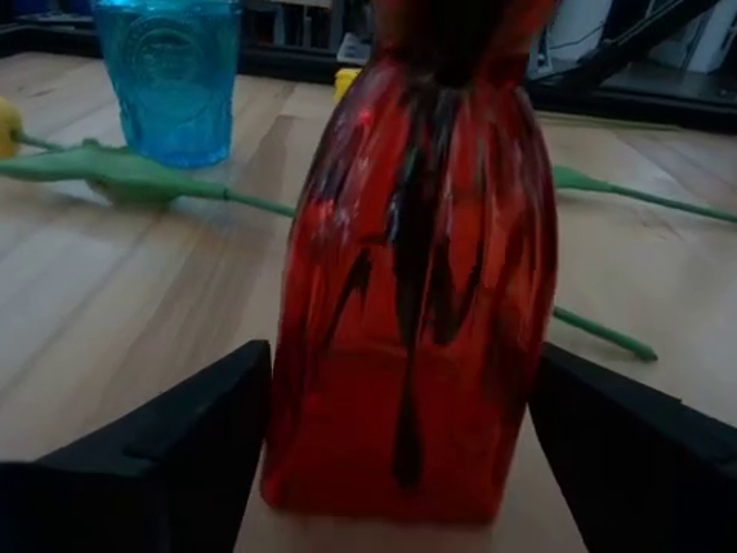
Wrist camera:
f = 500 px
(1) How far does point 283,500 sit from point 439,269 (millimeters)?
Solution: 61 millimeters
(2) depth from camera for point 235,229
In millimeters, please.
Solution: 211 millimeters
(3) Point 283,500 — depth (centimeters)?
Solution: 10.4 centimeters
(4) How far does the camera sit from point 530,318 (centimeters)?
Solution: 8.8 centimeters
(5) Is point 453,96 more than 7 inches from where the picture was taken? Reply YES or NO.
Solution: NO
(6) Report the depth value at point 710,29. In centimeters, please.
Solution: 459.8 centimeters
